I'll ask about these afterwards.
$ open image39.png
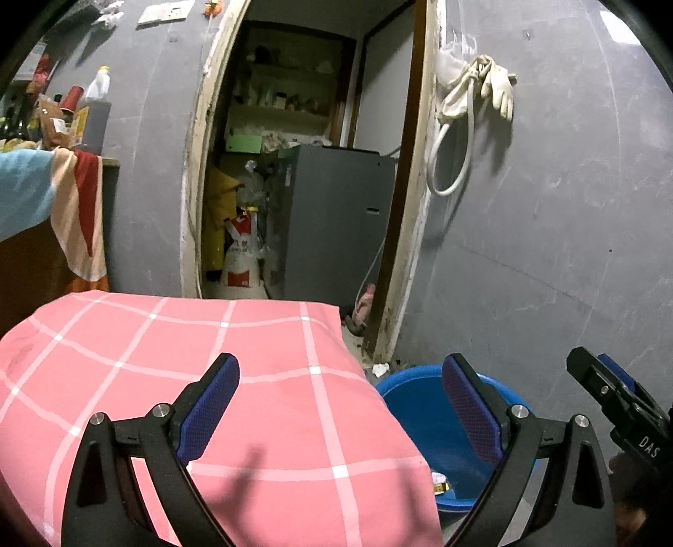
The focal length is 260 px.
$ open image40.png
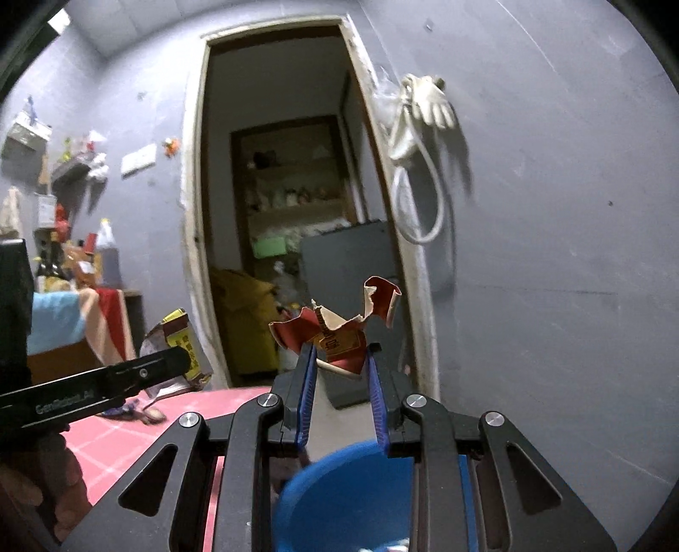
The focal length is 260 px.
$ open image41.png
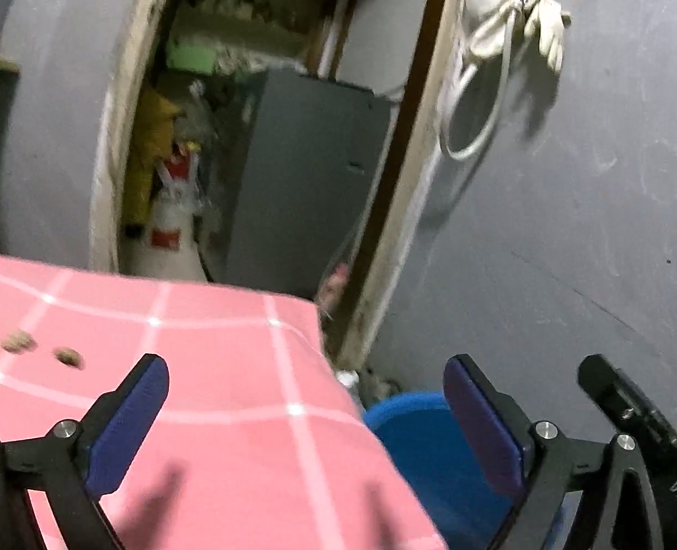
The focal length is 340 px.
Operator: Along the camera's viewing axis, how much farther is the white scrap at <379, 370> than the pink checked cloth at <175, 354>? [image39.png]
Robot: Roughly 0.767m
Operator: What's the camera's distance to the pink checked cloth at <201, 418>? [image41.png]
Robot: Roughly 0.183m
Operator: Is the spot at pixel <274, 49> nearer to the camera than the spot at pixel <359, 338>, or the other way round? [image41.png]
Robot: The spot at pixel <359, 338>
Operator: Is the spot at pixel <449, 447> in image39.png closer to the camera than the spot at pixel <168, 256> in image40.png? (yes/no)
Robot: Yes
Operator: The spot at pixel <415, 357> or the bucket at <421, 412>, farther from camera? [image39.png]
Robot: The spot at pixel <415, 357>
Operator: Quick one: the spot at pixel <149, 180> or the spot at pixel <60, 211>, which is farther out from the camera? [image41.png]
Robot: The spot at pixel <149, 180>
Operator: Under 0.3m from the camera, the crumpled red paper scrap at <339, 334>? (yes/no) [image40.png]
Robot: Yes
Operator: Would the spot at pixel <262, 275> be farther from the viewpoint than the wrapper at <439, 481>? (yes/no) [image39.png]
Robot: Yes
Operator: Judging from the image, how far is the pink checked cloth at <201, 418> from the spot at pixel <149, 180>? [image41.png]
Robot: Roughly 1.476m
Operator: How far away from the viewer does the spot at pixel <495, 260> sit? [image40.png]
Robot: Roughly 0.573m
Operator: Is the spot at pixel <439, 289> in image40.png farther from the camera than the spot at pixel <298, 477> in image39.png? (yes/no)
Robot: Yes
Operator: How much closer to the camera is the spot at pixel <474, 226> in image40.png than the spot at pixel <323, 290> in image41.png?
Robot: 0.632m
